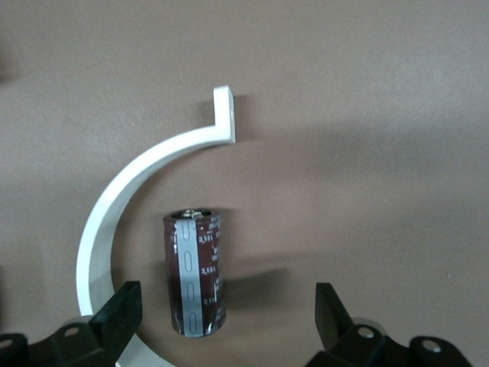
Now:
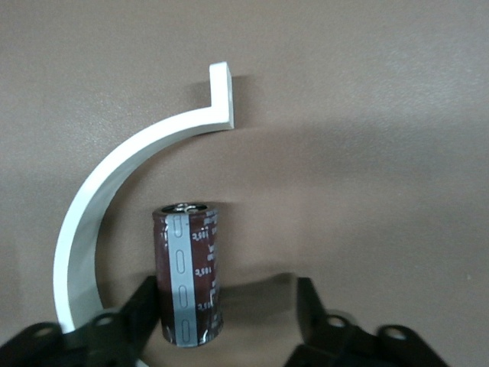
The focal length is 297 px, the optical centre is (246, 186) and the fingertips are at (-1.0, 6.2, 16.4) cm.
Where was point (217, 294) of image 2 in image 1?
[221, 289]
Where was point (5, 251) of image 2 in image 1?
[31, 252]
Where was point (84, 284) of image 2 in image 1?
[103, 282]
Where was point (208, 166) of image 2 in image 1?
[212, 175]
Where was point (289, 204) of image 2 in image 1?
[286, 209]
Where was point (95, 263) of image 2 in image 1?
[111, 263]
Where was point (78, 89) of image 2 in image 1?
[96, 107]
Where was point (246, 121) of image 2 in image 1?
[246, 136]
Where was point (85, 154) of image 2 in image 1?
[103, 165]
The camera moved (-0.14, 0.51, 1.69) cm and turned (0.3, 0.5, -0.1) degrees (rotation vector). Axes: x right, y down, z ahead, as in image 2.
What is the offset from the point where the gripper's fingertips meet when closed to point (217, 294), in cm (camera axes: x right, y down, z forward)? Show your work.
In image 1: (221, 289)
Lens distortion: small
Without the rotation = (221, 289) rotated by (-0.3, -0.5, 0.1) degrees = (218, 291)
Parallax in y = 291 − 294 = -3 px, too small to triangulate
Depth by eye ≈ 13.9 cm
Right of the camera = (x − centre x) × depth ÷ focal length = (217 − 246) × 13.9 ÷ 297 = -1.4 cm
Down from the camera = (y − centre y) × depth ÷ focal length = (294 − 186) × 13.9 ÷ 297 = 5.1 cm
From the fingertips = (right, down, depth) − fingertips = (-1.4, 5.1, 13.9) − (-1.0, 6.2, 16.4) = (-0.4, -1.1, -2.5) cm
Between the fingers? maybe
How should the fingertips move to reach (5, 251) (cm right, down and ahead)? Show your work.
In image 1: (31, 252)
Lens distortion: small
Without the rotation = (31, 252) rotated by (-0.3, -0.5, 0.1) degrees = (27, 254)
Parallax in x = 27 − 5 = 22 px
Pixels from centre = 27 − 246 = -219 px
Depth = (focal length × move right − pixels from centre × move ahead) ÷ parallax = (297 × (-0.14) − (-219) × 1.69) ÷ 22 = (-41.58 − (-370.11)) ÷ 22 = 328.53 ÷ 22 = 14.9 cm
Right of the camera = (x − centre x) × depth ÷ focal length = (5 − 246) × 14.9 ÷ 297 = -12.1 cm
Down from the camera = (y − centre y) × depth ÷ focal length = (251 − 186) × 14.9 ÷ 297 = 3.3 cm
From the fingertips = (right, down, depth) − fingertips = (-12.1, 3.3, 14.9) − (-1.0, 6.2, 16.4) = (-11.1, -2.9, -1.5) cm
Between the fingers? no
